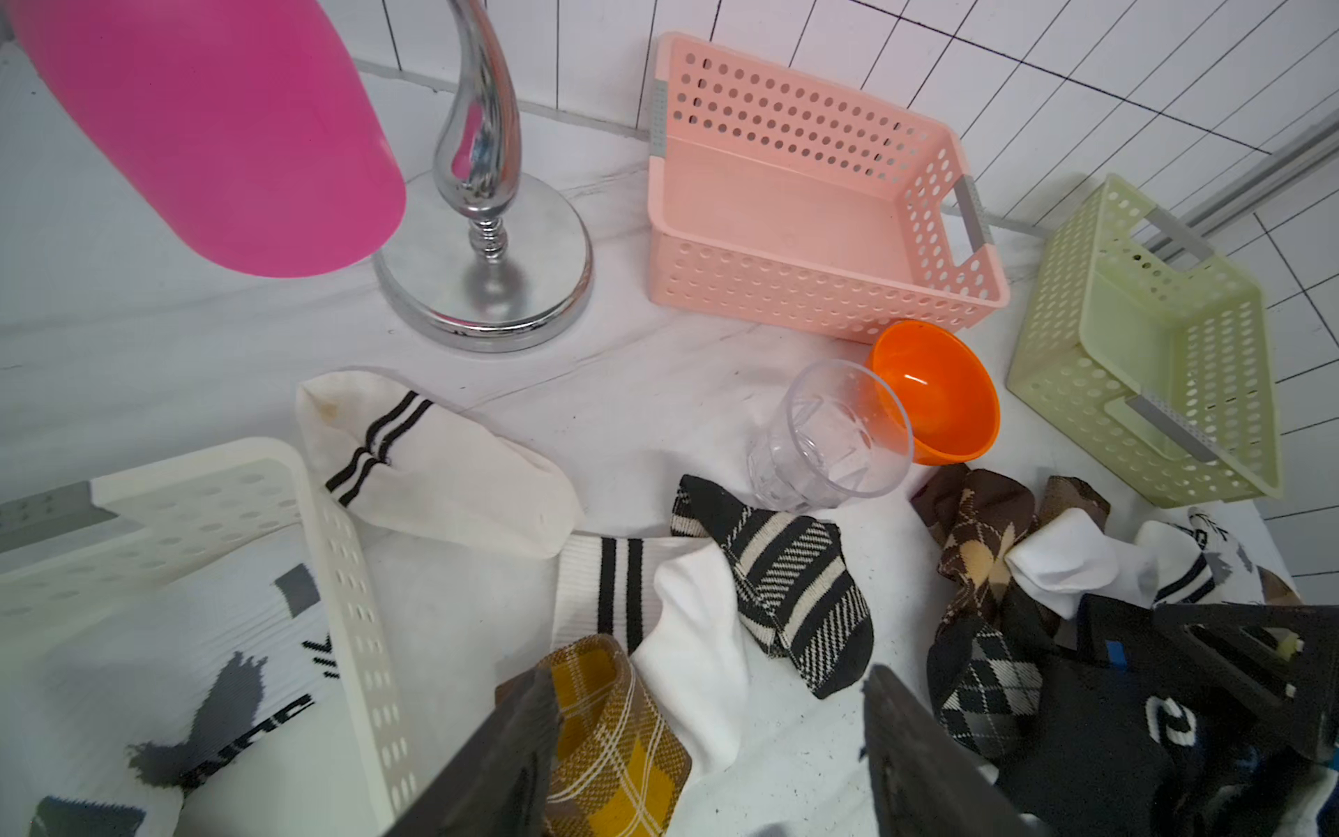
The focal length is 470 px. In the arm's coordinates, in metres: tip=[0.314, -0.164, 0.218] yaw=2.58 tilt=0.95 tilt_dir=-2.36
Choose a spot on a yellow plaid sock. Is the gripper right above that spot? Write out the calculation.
Yellow plaid sock: pixel (616, 732)
Where the gripper would land: (592, 669)
Offset right in the image ≈ 0.007 m
Offset up in the image ≈ -0.023 m
Image right, in the arm's axes = (cos(yaw), sin(yaw)) = (cos(2.58), sin(2.58)) = (-0.846, 0.533)
Image up, in the arm's axes = (-sin(yaw), cos(yaw)) = (-0.533, -0.846)
Move = offset right × image right + offset up × image up = 0.007 × (-0.846, 0.533) + (-0.023) × (-0.533, -0.846) = (0.006, 0.023) m
Goal = tip + move = (0.314, -0.164) + (0.006, 0.023) = (0.320, -0.141) m
Distance to move = √(0.006² + 0.023²) = 0.024 m
Lined up (within 0.02 m)? 0.024 ≥ 0.02, so no
